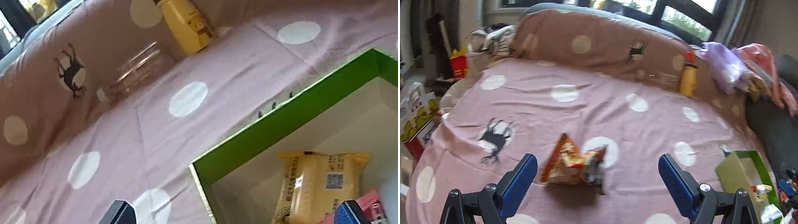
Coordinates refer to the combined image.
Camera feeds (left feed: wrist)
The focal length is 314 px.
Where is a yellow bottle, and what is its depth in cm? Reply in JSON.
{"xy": [184, 23], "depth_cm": 54.4}
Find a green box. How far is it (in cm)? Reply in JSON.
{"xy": [381, 57], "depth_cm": 25.9}
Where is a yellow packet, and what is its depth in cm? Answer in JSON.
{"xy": [312, 197], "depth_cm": 23.2}
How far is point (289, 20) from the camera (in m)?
0.502
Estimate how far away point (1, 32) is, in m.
1.006
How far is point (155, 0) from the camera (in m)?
0.545
